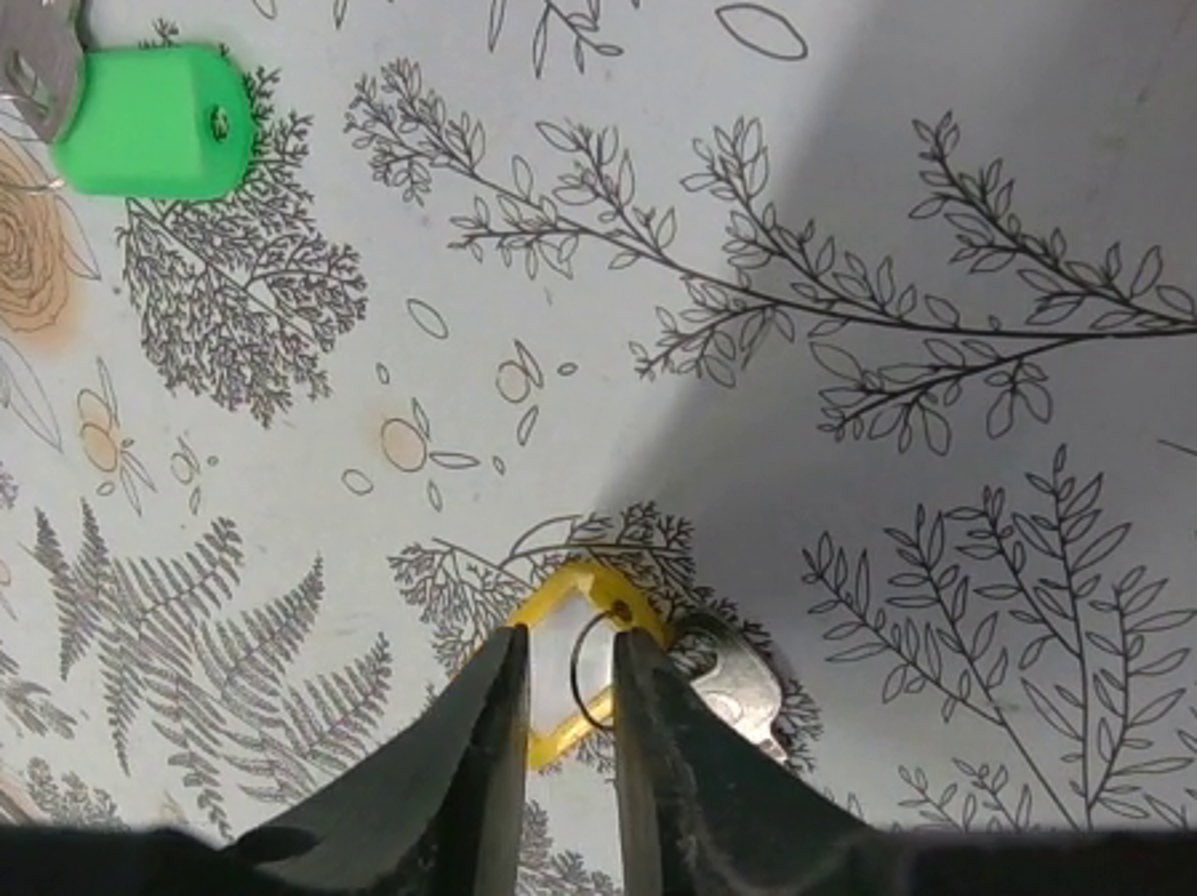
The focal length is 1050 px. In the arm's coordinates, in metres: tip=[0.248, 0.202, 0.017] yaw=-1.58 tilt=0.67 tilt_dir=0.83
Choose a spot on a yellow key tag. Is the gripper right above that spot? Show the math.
Yellow key tag: pixel (563, 588)
Spot straight below the gripper: (600, 620)
Offset right in the picture ≈ -0.007 m
Offset up in the picture ≈ 0.004 m
Picture right, in the arm's axes = (cos(yaw), sin(yaw)) = (cos(-1.58), sin(-1.58)) = (-0.009, -1.000)
Picture up, in the arm's axes = (-sin(yaw), cos(yaw)) = (1.000, -0.009)
Move = offset right * picture right + offset up * picture up = -0.007 * (-0.009, -1.000) + 0.004 * (1.000, -0.009) = (0.004, 0.007) m
New position = tip + move = (0.248, 0.202) + (0.004, 0.007) = (0.252, 0.209) m
Length of the move = sqrt(0.004^2 + 0.007^2) = 0.008 m
Lined up (within 0.02 m)? 0.008 < 0.02, so yes
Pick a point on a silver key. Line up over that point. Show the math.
Silver key: pixel (46, 12)
Spot straight below the gripper: (600, 620)
Offset right in the picture ≈ -0.102 m
Offset up in the picture ≈ 0.083 m
Picture right, in the arm's axes = (cos(yaw), sin(yaw)) = (cos(-1.58), sin(-1.58)) = (-0.009, -1.000)
Picture up, in the arm's axes = (-sin(yaw), cos(yaw)) = (1.000, -0.009)
Move = offset right * picture right + offset up * picture up = -0.102 * (-0.009, -1.000) + 0.083 * (1.000, -0.009) = (0.084, 0.101) m
New position = tip + move = (0.248, 0.202) + (0.084, 0.101) = (0.332, 0.303) m
Length of the move = sqrt(0.084^2 + 0.101^2) = 0.131 m
Lined up before moving (within 0.02 m)? 0.131 >= 0.02, so no
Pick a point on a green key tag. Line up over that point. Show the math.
Green key tag: pixel (155, 118)
Spot straight below the gripper: (600, 620)
Offset right in the picture ≈ -0.078 m
Offset up in the picture ≈ 0.068 m
Picture right, in the arm's axes = (cos(yaw), sin(yaw)) = (cos(-1.58), sin(-1.58)) = (-0.009, -1.000)
Picture up, in the arm's axes = (-sin(yaw), cos(yaw)) = (1.000, -0.009)
Move = offset right * picture right + offset up * picture up = -0.078 * (-0.009, -1.000) + 0.068 * (1.000, -0.009) = (0.069, 0.077) m
New position = tip + move = (0.248, 0.202) + (0.069, 0.077) = (0.317, 0.279) m
Length of the move = sqrt(0.069^2 + 0.077^2) = 0.103 m
Lined up before moving (within 0.02 m)? 0.103 >= 0.02, so no
